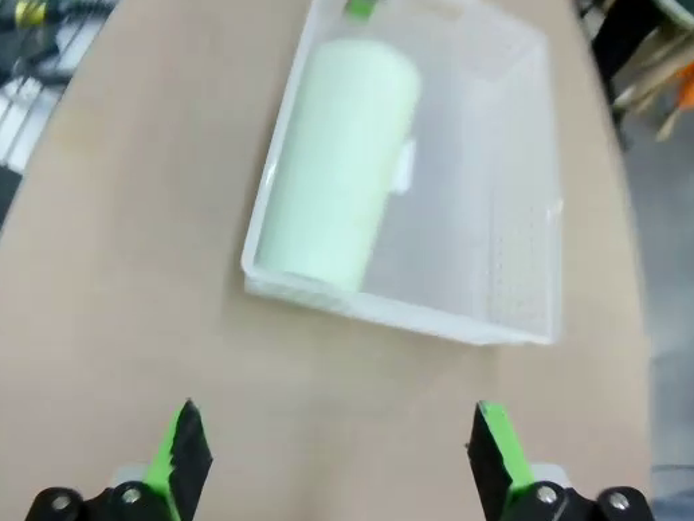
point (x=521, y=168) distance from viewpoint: 0.394 meters
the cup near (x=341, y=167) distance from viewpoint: 0.281 meters
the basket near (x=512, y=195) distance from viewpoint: 0.403 meters
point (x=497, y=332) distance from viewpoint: 0.296 meters
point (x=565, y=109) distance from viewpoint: 0.536 meters
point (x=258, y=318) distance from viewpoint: 0.318 meters
